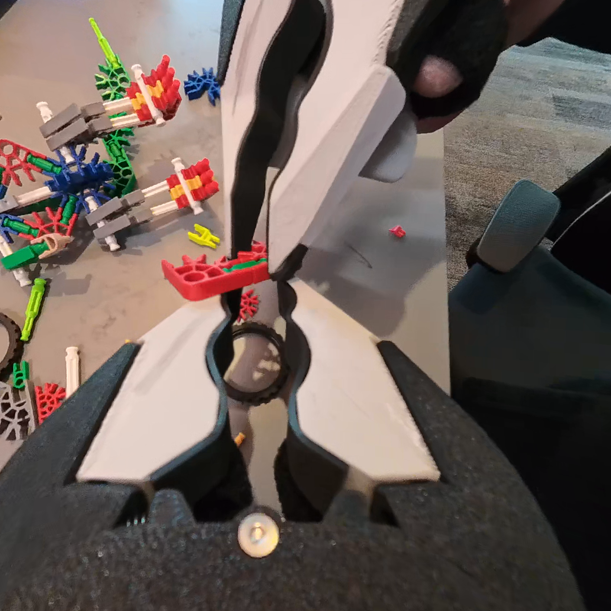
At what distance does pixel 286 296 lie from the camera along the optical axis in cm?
12.3

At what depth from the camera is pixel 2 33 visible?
0.892ft

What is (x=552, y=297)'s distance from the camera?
792 mm

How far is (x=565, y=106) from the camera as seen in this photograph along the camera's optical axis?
1938 mm

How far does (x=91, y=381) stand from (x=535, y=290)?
2.919 ft

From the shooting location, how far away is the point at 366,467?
0.214ft

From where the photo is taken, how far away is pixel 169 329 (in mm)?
96

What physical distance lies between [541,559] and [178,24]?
409 millimetres

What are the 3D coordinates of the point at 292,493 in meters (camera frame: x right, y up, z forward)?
(-0.008, -0.092, 0.168)

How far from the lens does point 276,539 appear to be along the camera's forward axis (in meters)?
0.050

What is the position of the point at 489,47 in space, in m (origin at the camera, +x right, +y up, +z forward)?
(0.051, 0.073, 0.107)

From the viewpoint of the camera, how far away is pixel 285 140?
0.136 metres

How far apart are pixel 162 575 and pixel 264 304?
0.168 meters

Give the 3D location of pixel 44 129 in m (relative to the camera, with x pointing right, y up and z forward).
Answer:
(-0.146, 0.098, 0.179)

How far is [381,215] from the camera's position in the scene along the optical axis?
247mm
